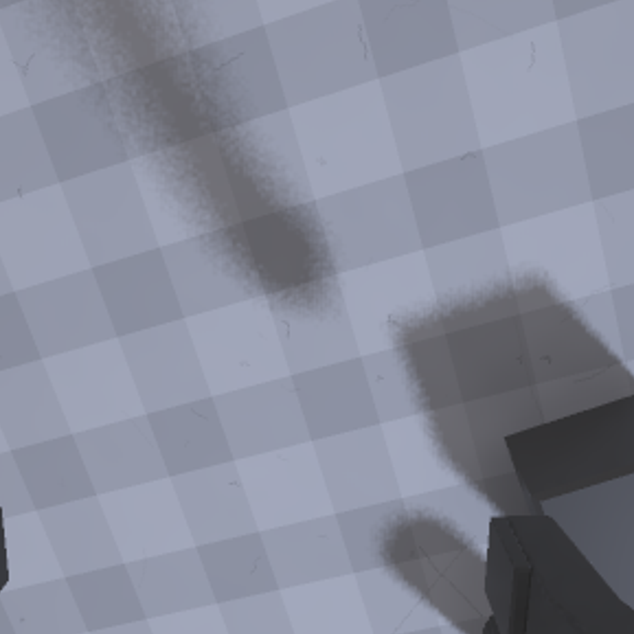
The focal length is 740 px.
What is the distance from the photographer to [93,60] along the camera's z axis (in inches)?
5.71

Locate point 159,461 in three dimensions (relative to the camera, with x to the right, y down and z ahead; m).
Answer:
(-0.035, 0.032, 0.162)

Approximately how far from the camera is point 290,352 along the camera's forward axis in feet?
0.505

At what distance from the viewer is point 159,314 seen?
0.155 m

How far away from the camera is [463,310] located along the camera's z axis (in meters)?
0.149

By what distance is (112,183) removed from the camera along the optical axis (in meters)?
0.150

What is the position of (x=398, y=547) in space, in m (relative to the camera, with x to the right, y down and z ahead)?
(0.018, 0.052, 0.162)

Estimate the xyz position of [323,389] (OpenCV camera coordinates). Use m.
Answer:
(0.001, 0.016, 0.155)

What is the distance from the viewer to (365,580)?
0.164 metres

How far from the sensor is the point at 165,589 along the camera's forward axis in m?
0.168

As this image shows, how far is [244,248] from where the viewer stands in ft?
0.493

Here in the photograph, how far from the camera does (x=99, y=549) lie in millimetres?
167
